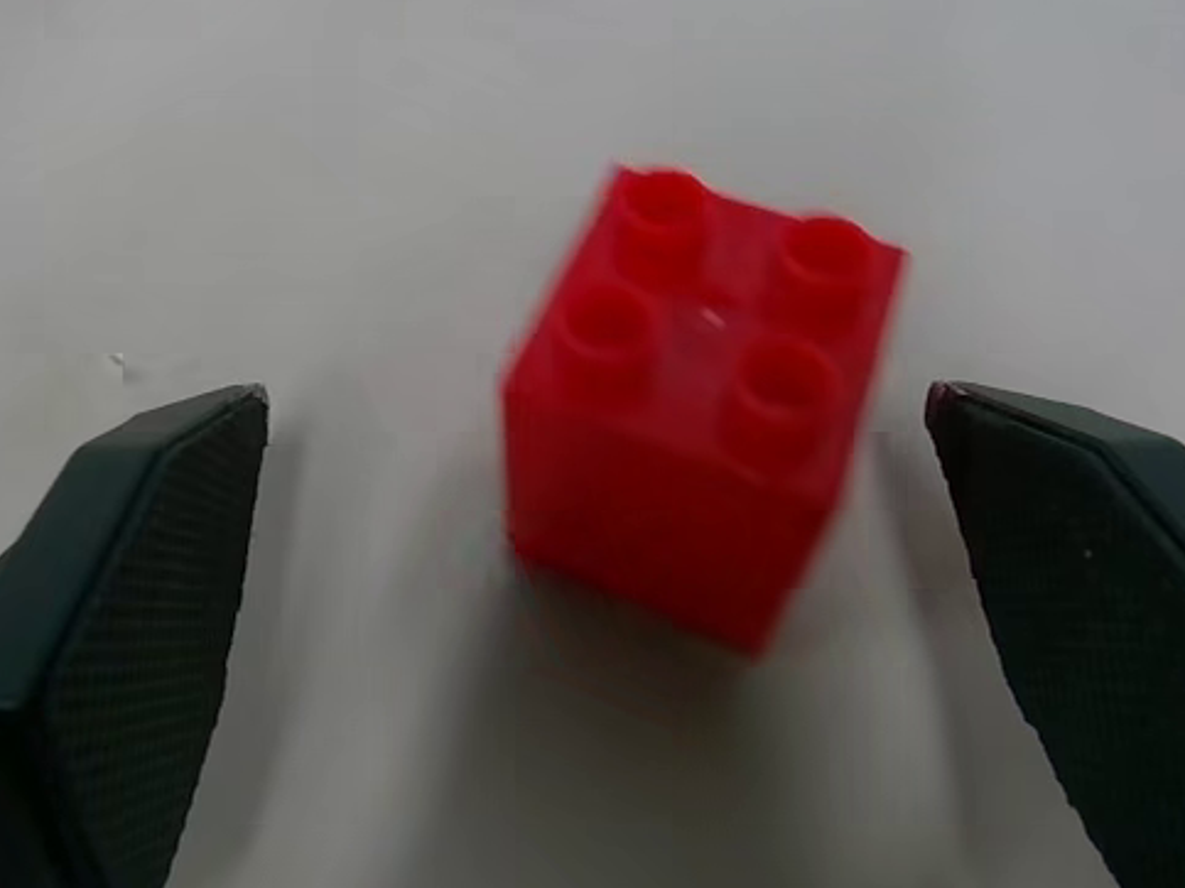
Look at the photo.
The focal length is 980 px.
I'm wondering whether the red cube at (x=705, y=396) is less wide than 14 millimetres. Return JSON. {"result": false}
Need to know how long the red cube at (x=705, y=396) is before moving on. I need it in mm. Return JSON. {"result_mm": 43}
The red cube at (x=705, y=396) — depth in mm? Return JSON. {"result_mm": 84}
